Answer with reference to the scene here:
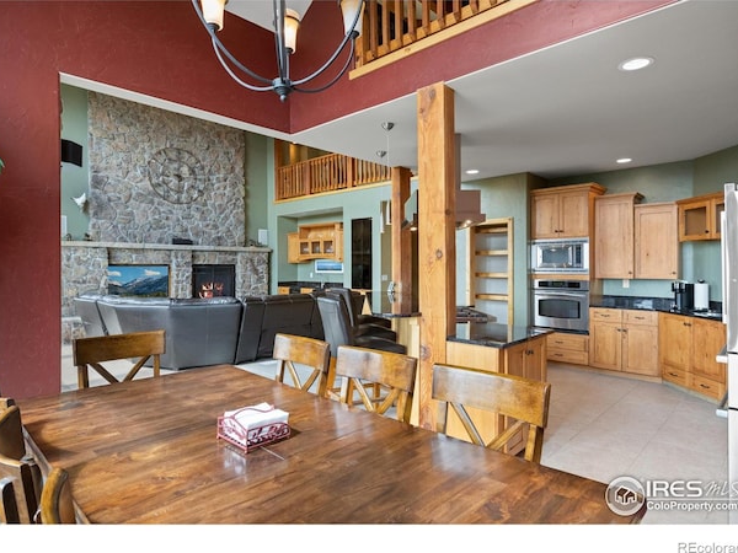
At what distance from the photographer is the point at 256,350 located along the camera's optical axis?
5550 millimetres

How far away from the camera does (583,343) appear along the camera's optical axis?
5431 mm

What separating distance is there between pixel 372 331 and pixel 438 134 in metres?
1.88

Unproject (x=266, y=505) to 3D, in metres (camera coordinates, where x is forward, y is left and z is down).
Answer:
(1.01, 0.24, 0.54)

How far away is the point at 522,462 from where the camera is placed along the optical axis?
48.6 inches

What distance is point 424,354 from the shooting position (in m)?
2.99

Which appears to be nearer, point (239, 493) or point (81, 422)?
point (239, 493)

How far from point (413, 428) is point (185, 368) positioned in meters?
4.28

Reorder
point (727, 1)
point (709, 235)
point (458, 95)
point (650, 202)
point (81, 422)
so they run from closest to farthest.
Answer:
1. point (81, 422)
2. point (727, 1)
3. point (458, 95)
4. point (709, 235)
5. point (650, 202)

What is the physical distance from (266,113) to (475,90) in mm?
1853

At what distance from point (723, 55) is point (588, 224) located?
9.55 ft

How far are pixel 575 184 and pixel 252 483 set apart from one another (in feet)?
18.8

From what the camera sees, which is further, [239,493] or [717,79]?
[717,79]

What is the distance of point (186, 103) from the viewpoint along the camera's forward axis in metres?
3.28

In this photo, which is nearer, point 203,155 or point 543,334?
point 543,334

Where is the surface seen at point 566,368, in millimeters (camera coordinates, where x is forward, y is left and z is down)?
(5660, -2571, 1193)

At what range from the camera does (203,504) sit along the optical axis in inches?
39.8

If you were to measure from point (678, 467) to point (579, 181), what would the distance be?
4.11 m

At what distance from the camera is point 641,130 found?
400 centimetres

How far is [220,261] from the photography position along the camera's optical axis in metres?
9.54

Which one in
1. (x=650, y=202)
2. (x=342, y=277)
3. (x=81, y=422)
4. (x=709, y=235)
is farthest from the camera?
(x=342, y=277)

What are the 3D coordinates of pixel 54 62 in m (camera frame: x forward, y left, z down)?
(2.68, 1.98, -1.35)

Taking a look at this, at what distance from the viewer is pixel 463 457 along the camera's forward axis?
125cm
